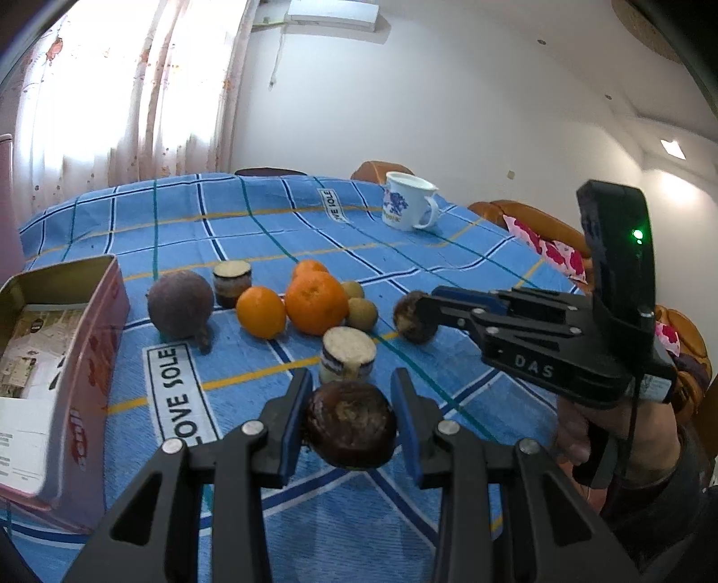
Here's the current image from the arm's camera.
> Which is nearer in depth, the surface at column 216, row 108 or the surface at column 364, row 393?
the surface at column 364, row 393
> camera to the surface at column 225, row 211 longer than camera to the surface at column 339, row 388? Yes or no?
yes
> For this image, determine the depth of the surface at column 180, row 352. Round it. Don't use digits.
sixteen centimetres
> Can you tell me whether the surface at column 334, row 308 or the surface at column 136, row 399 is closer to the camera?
the surface at column 136, row 399
